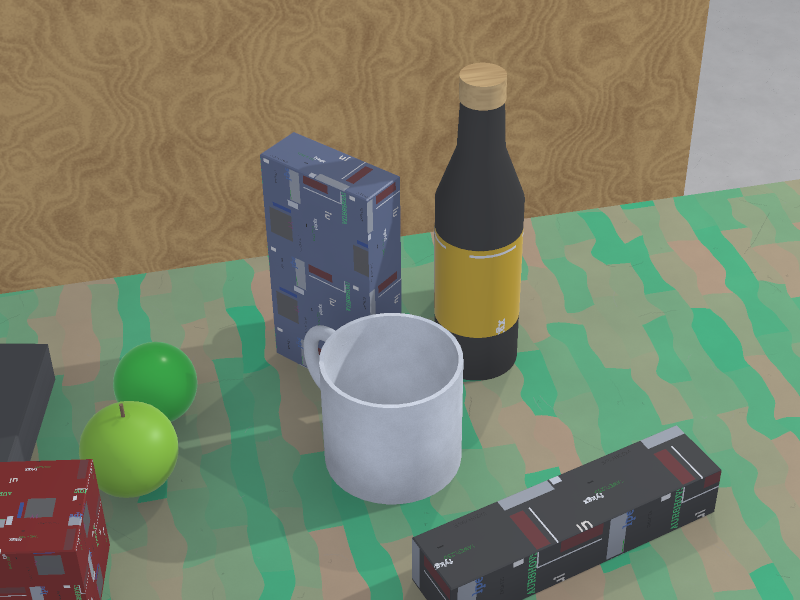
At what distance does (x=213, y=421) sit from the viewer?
39.76 inches

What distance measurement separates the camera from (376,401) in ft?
3.311

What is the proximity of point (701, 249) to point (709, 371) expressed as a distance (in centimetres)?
14.6

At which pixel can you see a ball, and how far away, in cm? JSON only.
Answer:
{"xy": [157, 378], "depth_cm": 97.1}

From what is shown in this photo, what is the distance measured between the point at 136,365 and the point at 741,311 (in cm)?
44.9

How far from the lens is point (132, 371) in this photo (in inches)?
38.36

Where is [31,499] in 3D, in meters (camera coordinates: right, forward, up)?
(-0.214, 0.848, -0.116)

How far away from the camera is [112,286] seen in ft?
3.702

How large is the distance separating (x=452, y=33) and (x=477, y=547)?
660mm

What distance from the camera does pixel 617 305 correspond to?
3.620 feet

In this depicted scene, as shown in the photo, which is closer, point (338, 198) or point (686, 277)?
point (338, 198)

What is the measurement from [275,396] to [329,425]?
4.06 inches

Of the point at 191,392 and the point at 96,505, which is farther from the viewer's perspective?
the point at 191,392

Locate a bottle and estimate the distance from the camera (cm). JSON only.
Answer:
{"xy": [480, 231], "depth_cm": 95.7}

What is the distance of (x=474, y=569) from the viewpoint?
2.797 ft

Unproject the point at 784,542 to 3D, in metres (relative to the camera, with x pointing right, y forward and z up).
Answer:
(0.241, 0.919, -0.152)

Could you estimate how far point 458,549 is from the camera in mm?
865

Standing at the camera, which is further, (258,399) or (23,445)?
(258,399)

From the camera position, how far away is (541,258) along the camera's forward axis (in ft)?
3.773
